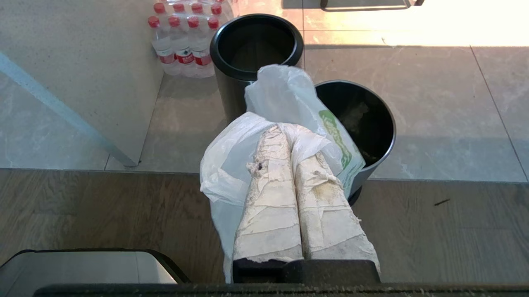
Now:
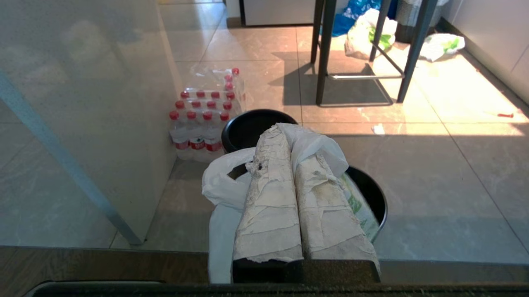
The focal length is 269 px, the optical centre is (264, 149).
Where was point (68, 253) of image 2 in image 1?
[64, 175]
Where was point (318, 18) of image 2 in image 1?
out of view
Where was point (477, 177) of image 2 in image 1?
[490, 95]
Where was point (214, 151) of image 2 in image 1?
[205, 65]
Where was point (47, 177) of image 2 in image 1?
[24, 96]
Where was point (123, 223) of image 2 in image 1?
[112, 146]
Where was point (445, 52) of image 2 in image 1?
out of view
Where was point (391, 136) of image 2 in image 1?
[403, 47]
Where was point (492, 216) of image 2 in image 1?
[497, 136]
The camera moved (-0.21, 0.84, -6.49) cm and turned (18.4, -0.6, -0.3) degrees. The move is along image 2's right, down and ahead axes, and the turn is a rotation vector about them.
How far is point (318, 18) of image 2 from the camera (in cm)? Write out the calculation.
Same point in image 1: out of view, so can't triangulate
Depth: about 141.7 cm
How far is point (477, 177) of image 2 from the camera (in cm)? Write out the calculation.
Same point in image 1: (490, 95)
Lens distortion: small
Corrected for the turn = (490, 95) rotated by (-18.4, 0.6, 0.3) degrees = (492, 183)
Parallax in x = 492 - 477 = 15 px
Pixels from centre = 492 - 264 = 228 px
Depth = (focal length * move right - pixels from centre * move ahead) / parallax = (269 * (-0.21) - 228 * (-6.49)) / 15 = (-56.49 - (-1479.72)) / 15 = 1423.23 / 15 = 94.9 cm
